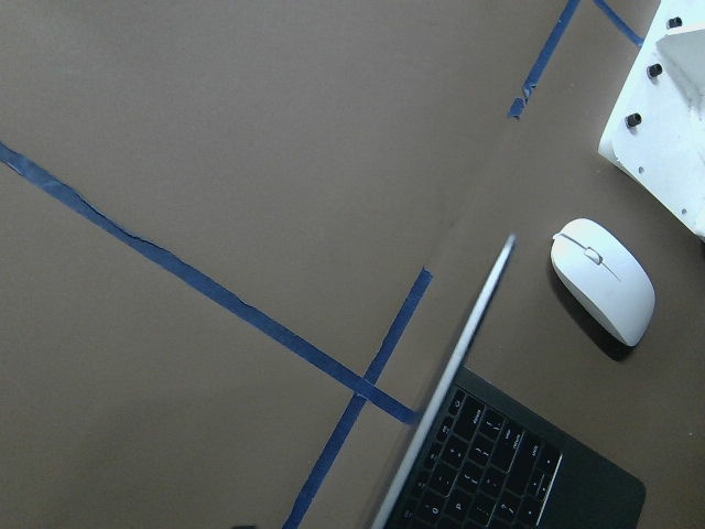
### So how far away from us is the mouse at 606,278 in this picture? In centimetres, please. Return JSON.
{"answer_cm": 39}

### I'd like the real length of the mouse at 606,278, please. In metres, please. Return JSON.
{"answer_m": 0.11}

